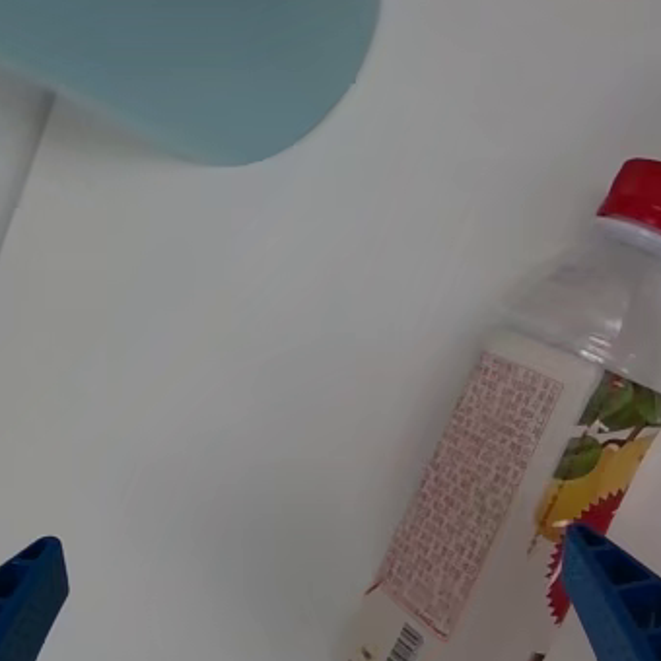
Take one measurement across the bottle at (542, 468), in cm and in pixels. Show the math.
True span ~ 5.8 cm
Edges: (447, 422), (618, 506)
Span in the image = sqrt((618 - 447)**2 + (506 - 422)**2) = 191 px
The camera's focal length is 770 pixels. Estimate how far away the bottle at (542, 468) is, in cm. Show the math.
Depth = focal length * true span / span in the image = 770 * 5.8 / 191 = 23.4 cm
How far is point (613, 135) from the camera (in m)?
0.290
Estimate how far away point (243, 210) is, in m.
0.397
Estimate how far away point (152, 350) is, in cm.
42.2
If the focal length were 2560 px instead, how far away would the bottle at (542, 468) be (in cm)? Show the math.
Depth = focal length * true span / span in the image = 2560 * 5.8 / 191 = 77.7 cm
